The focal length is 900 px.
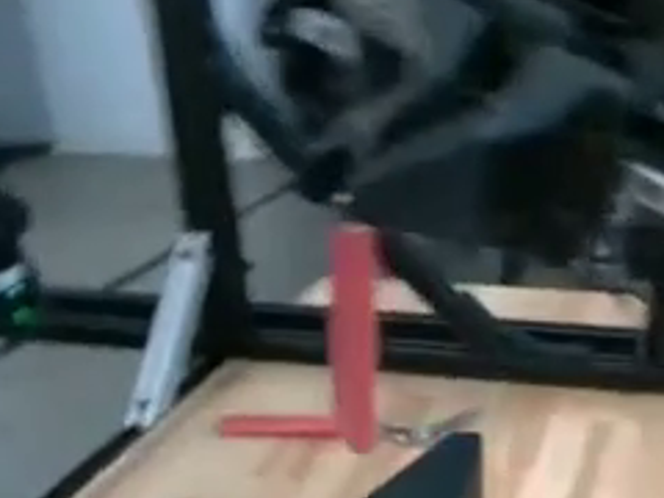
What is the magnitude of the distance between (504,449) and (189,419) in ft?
0.772

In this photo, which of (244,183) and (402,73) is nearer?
(402,73)

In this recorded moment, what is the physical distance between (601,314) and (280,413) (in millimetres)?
285

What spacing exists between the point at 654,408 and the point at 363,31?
430mm

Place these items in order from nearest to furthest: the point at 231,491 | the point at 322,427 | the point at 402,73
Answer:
1. the point at 402,73
2. the point at 231,491
3. the point at 322,427

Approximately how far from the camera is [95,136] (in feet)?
15.585

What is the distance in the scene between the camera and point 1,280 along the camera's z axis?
846 millimetres

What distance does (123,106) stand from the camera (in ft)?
15.242

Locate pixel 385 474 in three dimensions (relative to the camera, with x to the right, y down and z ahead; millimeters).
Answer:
(35, 145, 575)

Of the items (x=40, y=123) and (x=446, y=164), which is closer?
(x=446, y=164)

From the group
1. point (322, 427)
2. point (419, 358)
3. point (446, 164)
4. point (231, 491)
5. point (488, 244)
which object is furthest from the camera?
point (419, 358)

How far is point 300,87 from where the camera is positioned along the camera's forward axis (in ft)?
1.041

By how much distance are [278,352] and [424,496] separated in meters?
0.685

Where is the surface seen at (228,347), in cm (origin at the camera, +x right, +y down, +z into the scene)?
(-8.1, 8.2, 77.6)

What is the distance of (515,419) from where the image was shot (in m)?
0.615

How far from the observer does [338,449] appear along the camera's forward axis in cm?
61.3

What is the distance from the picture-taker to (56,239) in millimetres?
3856

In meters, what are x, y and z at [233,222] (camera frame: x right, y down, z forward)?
(-0.073, -0.019, 0.748)

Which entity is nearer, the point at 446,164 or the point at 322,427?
the point at 446,164

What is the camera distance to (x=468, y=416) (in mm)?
628

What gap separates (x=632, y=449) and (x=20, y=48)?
4540 mm

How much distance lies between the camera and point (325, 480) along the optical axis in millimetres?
577

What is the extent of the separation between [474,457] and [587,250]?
156 millimetres
